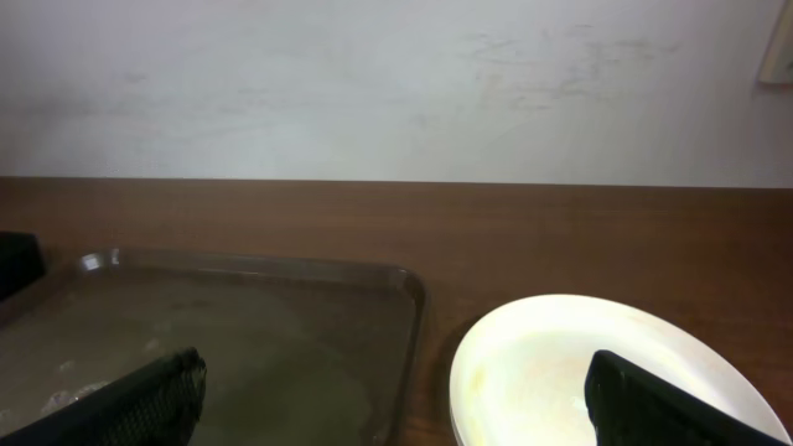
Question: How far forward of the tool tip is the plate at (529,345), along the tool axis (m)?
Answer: approximately 0.170 m

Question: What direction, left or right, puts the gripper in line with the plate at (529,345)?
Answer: right

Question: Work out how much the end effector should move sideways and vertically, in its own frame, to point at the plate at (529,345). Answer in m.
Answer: 0.104 m right, then 0.143 m down

